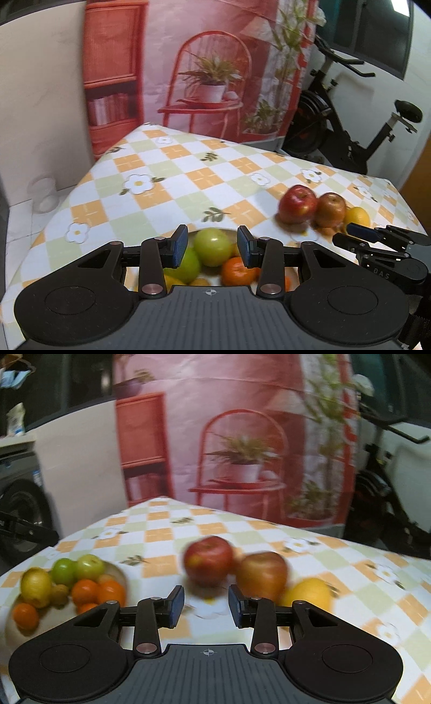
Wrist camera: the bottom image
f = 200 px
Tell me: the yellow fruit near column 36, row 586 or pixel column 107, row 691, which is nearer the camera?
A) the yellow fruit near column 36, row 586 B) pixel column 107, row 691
B
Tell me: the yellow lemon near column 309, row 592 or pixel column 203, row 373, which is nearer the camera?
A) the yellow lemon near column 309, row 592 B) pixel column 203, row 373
A
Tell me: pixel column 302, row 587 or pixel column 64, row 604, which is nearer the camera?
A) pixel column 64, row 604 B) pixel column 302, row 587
B
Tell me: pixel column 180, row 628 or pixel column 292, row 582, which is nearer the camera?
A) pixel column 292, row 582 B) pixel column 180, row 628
B
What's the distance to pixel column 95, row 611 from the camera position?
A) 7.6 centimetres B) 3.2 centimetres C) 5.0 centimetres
A
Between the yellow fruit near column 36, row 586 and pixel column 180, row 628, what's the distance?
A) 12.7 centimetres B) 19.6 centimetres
B
